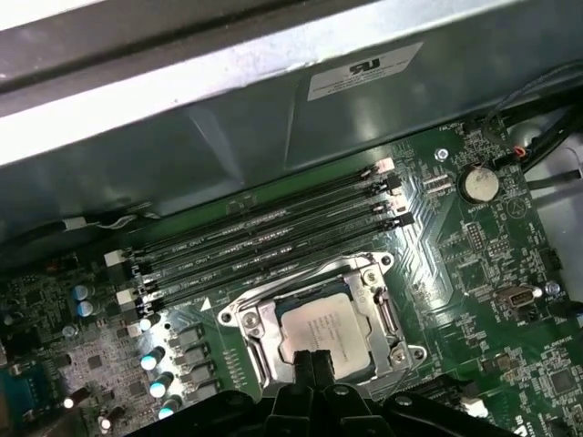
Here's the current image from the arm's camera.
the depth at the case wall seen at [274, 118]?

From where the picture was taken, the case wall seen at [274, 118] is about 113 mm away.

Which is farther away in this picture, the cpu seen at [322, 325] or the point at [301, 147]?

Given the cpu seen at [322, 325] and the point at [301, 147], the farther one from the lens is the cpu seen at [322, 325].

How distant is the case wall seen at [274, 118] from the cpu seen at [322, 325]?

The real-world distance between the cpu seen at [322, 325] and the case wall seen at [274, 118] is approximately 122 mm.

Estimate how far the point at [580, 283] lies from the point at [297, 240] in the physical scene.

The segment joining the point at [297, 240] and the point at [580, 283] has a length of 183 mm.

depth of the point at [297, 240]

The distance between the lens and the point at [297, 240] is 203 mm.

